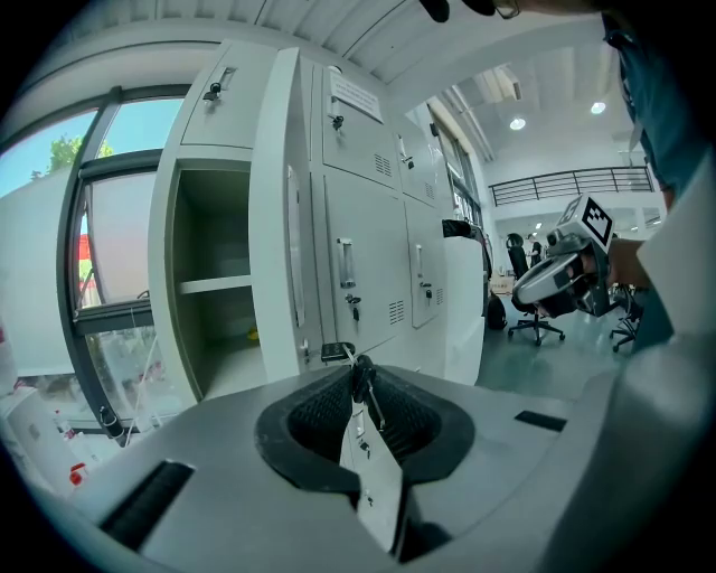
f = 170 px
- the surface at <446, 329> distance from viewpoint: 76.4 cm
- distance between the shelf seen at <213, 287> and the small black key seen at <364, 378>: 27.0 cm
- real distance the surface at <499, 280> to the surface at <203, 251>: 513.5 cm
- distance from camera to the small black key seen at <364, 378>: 9.8 cm
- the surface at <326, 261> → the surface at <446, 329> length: 70.8 cm
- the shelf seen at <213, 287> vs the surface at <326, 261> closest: the shelf seen at <213, 287>
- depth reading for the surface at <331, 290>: 35.8 cm
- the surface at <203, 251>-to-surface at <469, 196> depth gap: 309.1 cm
